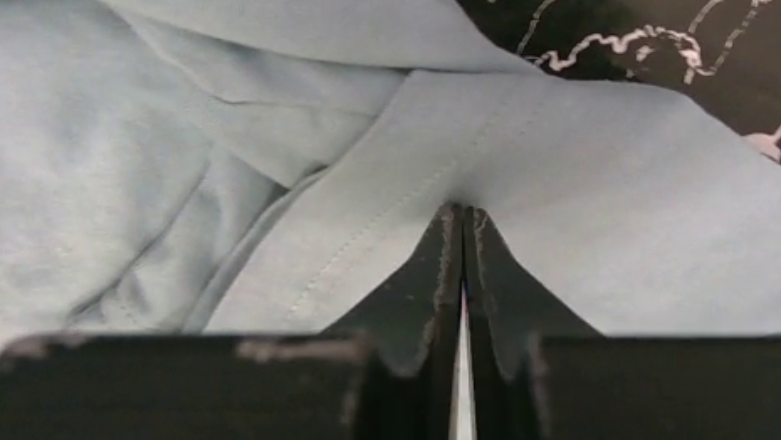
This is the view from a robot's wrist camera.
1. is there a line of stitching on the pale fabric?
yes, there is
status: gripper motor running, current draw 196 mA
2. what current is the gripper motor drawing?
the gripper motor is drawing 196 mA.
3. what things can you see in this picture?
a pale blue-grey cloth with folds and stitching, a dark patterned surface with light squiggly lines, and the dark gripper jaws.
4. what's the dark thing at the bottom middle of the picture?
the gripper's jaws
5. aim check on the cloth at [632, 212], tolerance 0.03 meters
nope
